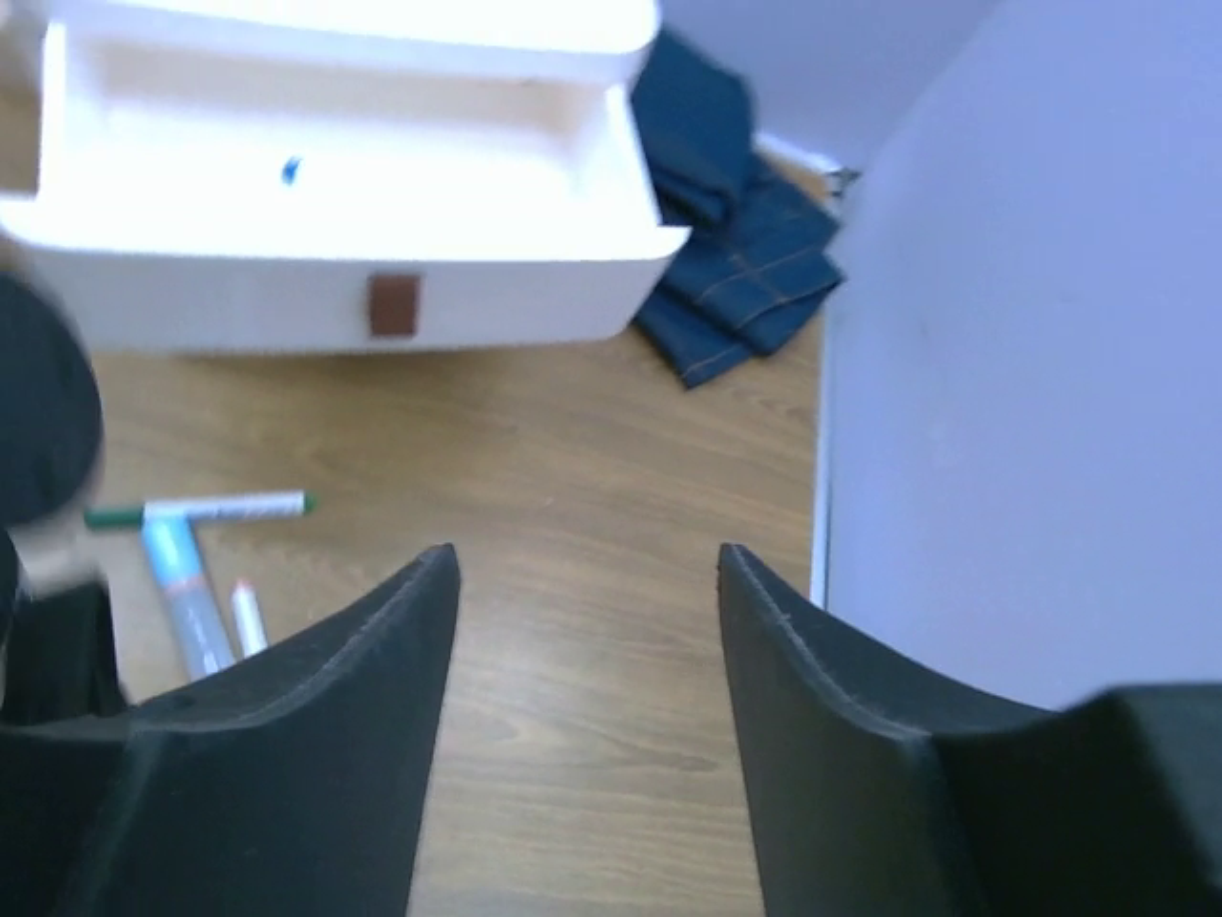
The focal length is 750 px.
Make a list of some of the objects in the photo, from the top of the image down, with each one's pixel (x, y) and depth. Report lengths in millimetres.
1. dark blue cloth: [694, 115], 651 mm
2. white drawer: [203, 197], 348 mm
3. dark blue cloth: [757, 277], 641 mm
4. green and white marker: [252, 507], 449 mm
5. light blue glue stick: [174, 556], 416 mm
6. white pen: [245, 608], 429 mm

